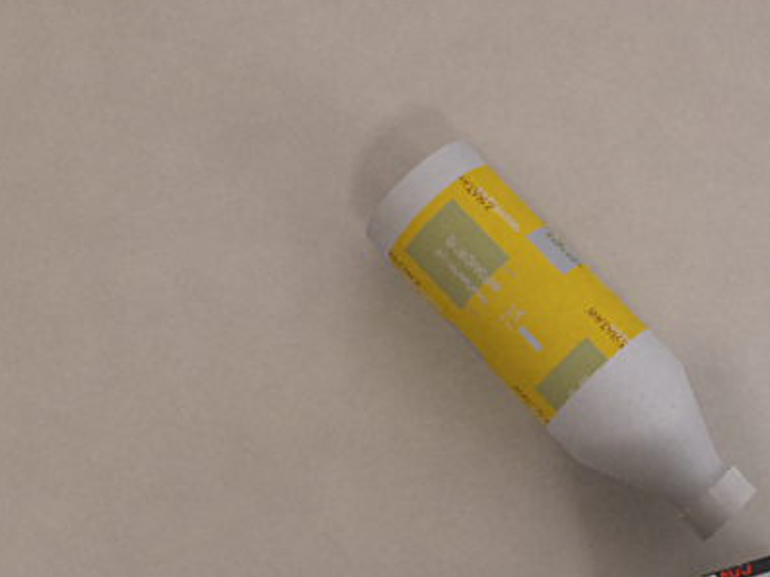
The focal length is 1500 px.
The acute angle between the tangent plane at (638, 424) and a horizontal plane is 28 degrees.
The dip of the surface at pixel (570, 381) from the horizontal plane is 30 degrees.
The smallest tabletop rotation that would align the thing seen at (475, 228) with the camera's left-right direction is 48 degrees.
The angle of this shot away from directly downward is 16 degrees.
